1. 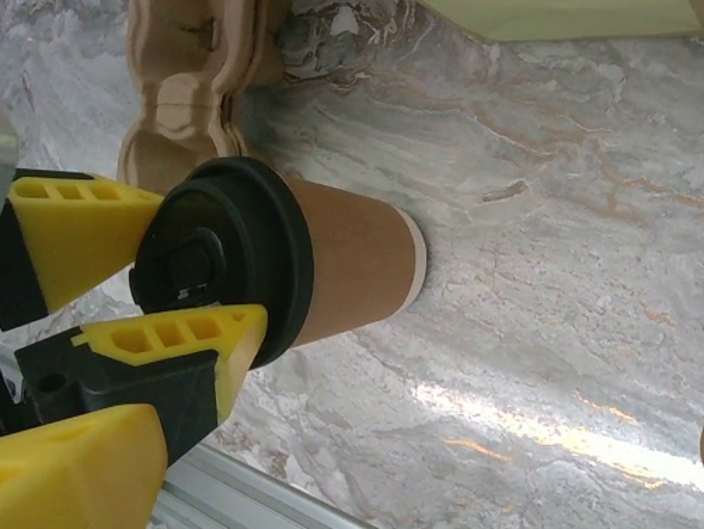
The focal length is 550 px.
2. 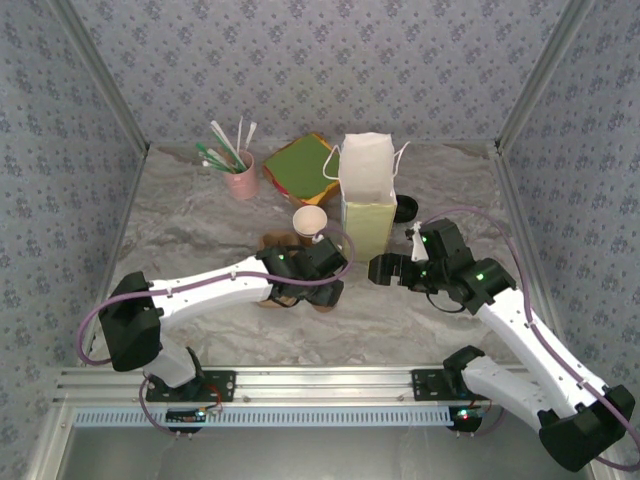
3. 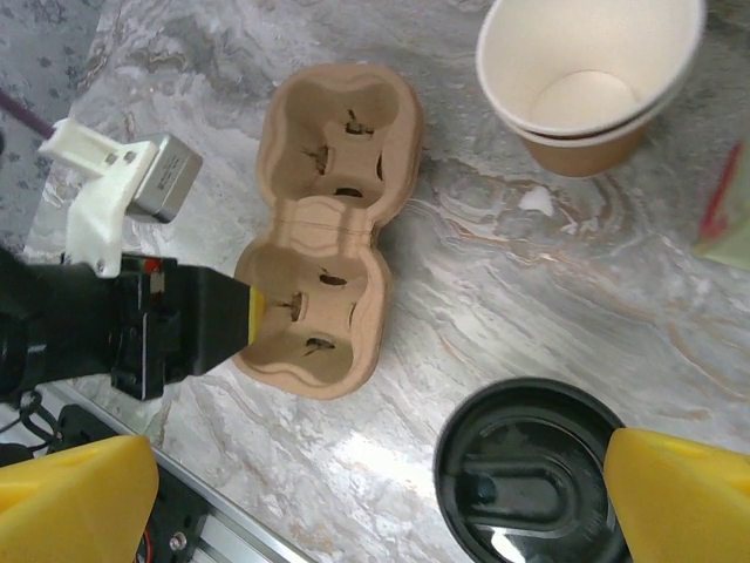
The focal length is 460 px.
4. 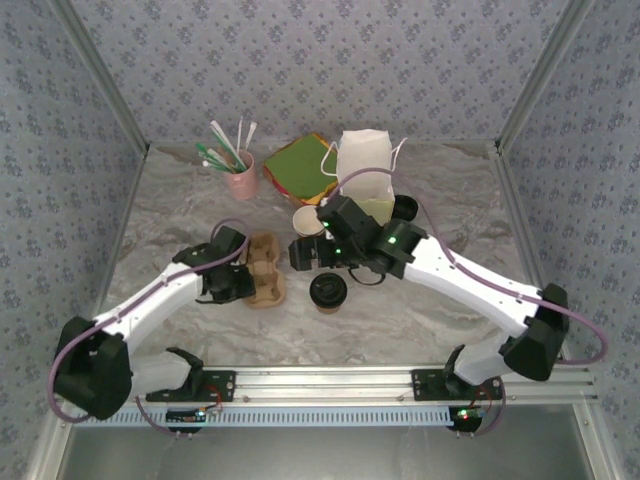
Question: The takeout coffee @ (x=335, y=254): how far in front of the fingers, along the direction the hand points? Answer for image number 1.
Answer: 12.8 centimetres

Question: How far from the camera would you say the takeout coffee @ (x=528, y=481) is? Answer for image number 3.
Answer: 18.3 centimetres

